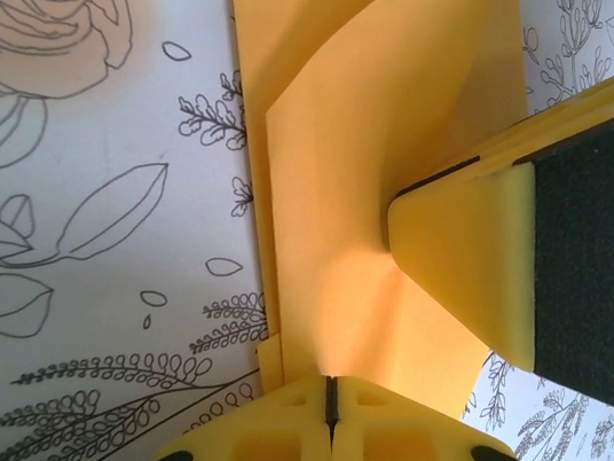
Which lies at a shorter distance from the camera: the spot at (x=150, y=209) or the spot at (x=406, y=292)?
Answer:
The nearer one is the spot at (x=150, y=209).
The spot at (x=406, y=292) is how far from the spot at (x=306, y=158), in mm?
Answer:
Looks like 43 mm.
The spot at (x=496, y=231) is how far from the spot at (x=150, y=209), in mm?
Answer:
Estimated: 56 mm.
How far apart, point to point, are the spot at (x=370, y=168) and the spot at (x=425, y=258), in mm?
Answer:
Somewhere around 23 mm.
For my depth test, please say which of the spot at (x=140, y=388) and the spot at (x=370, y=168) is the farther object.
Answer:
I think the spot at (x=370, y=168).
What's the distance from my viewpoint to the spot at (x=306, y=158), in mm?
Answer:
Roughly 87 mm.
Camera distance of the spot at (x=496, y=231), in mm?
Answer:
Maybe 71 mm.
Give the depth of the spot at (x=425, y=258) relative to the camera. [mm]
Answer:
I'd say 90 mm.
